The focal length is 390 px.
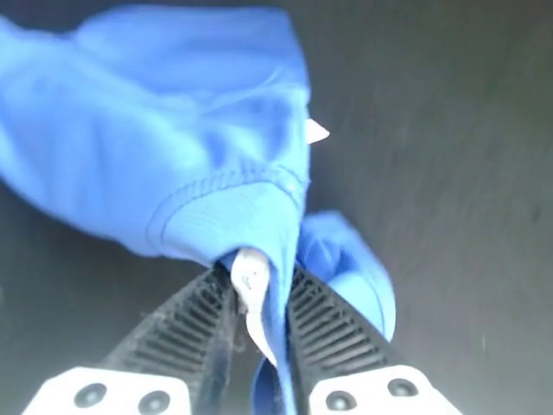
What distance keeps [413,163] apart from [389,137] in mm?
24

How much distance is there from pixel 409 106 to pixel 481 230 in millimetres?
98

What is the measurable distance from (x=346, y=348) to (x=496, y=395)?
0.271 metres

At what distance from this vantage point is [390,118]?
256 millimetres

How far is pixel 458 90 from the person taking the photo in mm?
257

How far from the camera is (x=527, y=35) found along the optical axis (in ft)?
0.847

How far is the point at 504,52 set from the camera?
25.8cm

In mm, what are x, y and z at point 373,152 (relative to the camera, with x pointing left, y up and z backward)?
(-67, 32, -258)

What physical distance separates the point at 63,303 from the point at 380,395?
241 mm

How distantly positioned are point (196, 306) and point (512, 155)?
250mm

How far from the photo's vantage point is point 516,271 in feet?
0.900

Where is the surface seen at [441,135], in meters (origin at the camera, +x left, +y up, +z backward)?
(-0.111, 0.044, -0.259)

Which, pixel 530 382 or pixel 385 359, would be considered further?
pixel 530 382

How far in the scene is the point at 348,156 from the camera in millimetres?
257

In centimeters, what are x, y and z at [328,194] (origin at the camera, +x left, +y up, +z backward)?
(-3.7, 0.4, -25.8)

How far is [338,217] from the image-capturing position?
10.24 inches

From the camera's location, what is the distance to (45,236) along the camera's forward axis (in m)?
0.249

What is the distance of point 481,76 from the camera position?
258mm

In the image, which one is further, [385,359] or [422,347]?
[422,347]

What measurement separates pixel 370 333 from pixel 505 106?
23.4cm
